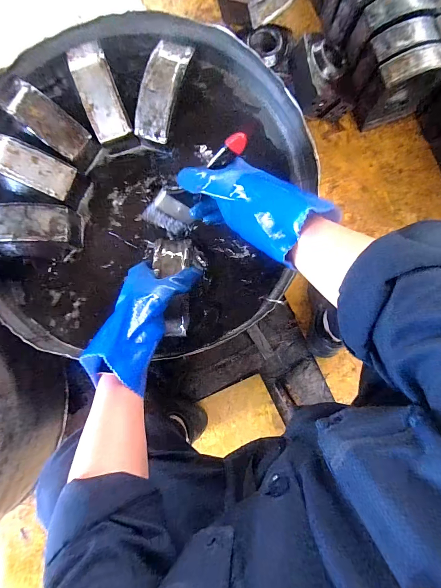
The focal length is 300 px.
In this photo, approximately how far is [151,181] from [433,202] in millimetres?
757

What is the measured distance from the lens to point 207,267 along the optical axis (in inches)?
20.54

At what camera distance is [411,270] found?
0.792ft

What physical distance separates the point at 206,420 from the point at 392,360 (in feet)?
2.102

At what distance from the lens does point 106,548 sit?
256mm

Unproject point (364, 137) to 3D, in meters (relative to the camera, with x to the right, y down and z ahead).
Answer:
(0.407, -0.444, 0.844)

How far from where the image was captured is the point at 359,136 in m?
0.843

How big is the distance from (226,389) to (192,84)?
69.0cm

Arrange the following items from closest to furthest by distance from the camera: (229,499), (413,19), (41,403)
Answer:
(229,499), (41,403), (413,19)

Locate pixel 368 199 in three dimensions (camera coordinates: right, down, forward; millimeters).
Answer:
(404, -259, 814)

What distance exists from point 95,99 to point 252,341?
61.8 centimetres

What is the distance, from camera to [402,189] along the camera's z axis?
32.20 inches

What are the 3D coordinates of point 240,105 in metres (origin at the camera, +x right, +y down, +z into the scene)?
(0.037, -0.344, 0.542)

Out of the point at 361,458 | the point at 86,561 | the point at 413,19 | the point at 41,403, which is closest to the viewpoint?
the point at 361,458

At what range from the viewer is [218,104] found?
54.9 centimetres

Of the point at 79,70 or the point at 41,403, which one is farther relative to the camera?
the point at 41,403

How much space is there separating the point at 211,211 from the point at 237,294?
0.152m

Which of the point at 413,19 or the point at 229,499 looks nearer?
the point at 229,499

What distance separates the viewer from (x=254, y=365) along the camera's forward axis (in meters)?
0.802

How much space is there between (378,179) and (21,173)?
0.846 m

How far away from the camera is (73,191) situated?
0.524 m

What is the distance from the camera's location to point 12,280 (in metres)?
0.520
